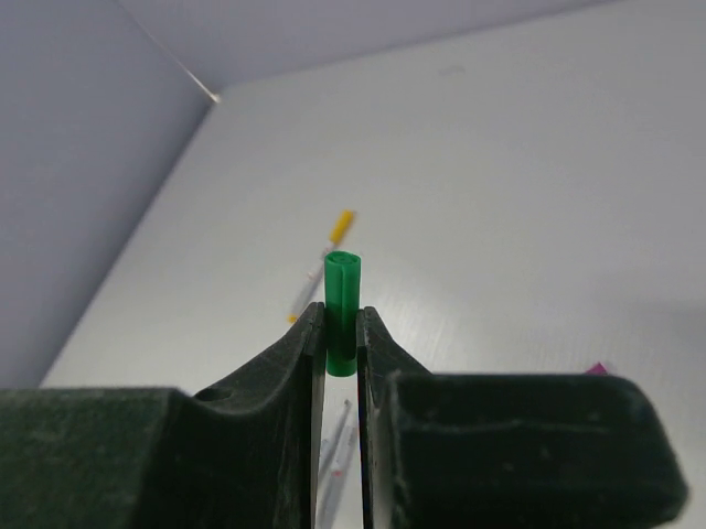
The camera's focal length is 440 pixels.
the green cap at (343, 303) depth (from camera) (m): 0.143
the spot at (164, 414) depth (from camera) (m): 0.035
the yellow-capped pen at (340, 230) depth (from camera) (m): 0.488
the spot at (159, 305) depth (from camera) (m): 0.593
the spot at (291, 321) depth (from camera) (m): 0.464
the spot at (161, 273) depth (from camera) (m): 0.630
